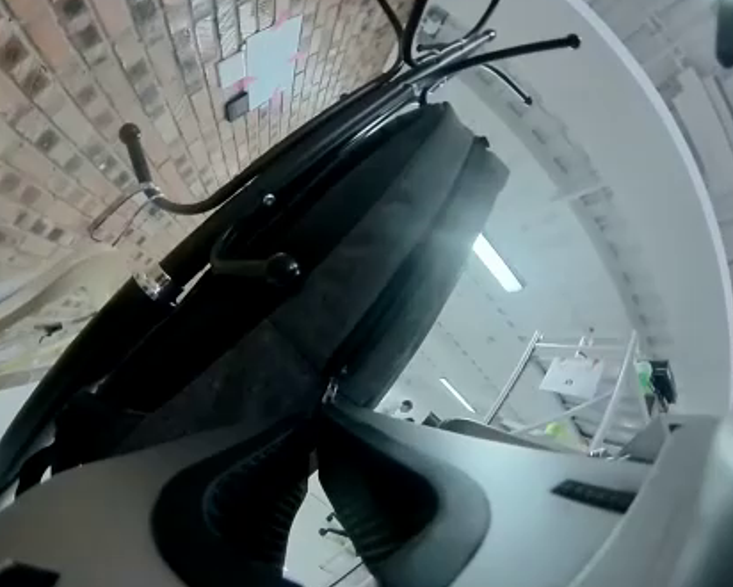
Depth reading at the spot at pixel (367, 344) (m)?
0.139 meters
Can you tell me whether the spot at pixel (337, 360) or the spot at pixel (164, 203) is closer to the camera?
the spot at pixel (337, 360)
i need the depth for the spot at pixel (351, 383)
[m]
0.133 meters
